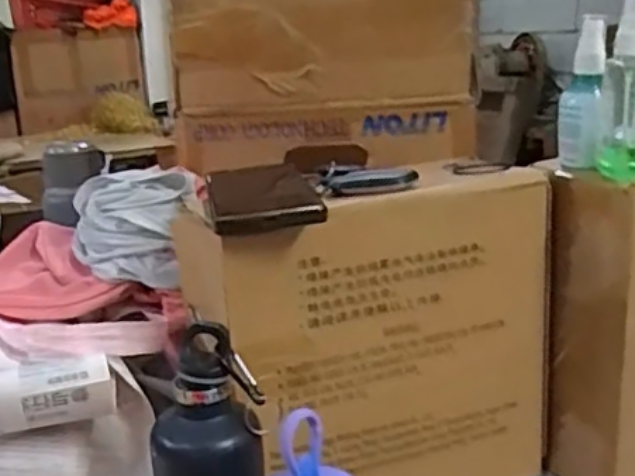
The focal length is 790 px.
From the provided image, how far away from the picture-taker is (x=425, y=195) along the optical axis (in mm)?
615

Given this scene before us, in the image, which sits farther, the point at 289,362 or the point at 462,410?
the point at 462,410

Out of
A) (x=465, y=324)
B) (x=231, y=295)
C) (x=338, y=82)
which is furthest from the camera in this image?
(x=338, y=82)

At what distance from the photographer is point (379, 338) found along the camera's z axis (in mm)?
620

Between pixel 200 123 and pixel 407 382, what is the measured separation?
0.40 metres

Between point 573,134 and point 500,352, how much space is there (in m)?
0.19

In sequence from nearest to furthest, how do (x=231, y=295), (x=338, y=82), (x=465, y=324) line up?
(x=231, y=295), (x=465, y=324), (x=338, y=82)

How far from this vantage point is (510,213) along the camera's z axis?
0.64 metres

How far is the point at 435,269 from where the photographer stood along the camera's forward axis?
2.053ft

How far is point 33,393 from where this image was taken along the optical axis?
49.6 cm

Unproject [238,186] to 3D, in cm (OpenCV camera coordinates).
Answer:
(-7.1, -4.5, 69.7)

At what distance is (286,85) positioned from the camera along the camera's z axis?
0.85 m

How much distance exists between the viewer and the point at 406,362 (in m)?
0.64

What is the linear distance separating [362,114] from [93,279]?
33.7cm

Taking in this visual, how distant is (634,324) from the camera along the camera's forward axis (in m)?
0.65

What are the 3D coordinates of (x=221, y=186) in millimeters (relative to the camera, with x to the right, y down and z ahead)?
(-85, -45, 696)

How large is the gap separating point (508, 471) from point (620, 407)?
4.38 inches

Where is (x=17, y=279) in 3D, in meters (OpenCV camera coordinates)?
(-0.283, 0.039, 0.729)

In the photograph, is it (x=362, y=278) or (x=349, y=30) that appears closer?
(x=362, y=278)

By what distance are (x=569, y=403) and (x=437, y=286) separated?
0.18 meters

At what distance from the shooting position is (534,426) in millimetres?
712

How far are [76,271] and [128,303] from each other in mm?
58

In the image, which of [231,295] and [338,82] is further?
[338,82]
